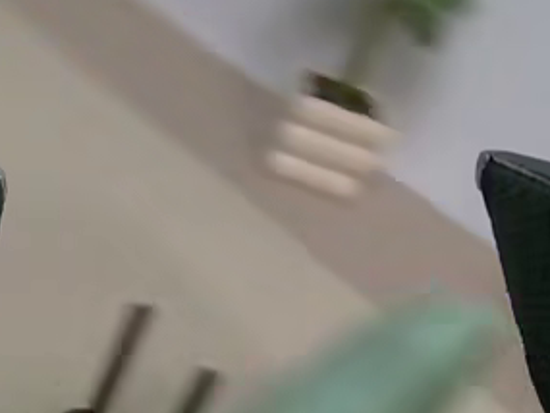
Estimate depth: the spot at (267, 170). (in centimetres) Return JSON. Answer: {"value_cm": 64.5}
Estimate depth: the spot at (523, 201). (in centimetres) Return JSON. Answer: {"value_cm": 9.6}
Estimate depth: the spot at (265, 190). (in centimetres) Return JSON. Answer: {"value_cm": 62.2}
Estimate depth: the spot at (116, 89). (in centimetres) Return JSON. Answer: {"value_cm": 64.2}
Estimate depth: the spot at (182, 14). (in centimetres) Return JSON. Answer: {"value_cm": 81.8}
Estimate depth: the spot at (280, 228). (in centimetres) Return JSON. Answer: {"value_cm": 58.5}
